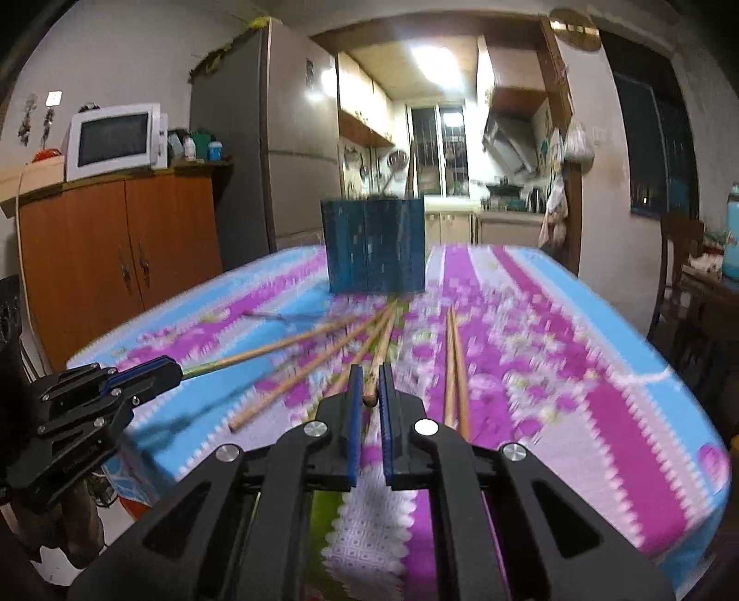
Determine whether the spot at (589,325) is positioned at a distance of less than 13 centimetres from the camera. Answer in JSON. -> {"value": false}
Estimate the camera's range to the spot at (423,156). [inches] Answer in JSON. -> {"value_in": 130.9}
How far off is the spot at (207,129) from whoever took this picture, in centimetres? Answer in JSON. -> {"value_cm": 100.0}
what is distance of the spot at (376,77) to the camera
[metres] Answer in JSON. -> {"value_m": 2.311}
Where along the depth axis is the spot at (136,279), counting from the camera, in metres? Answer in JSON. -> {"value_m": 0.691}
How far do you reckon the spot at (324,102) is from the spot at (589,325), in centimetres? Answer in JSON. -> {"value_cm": 146.2}
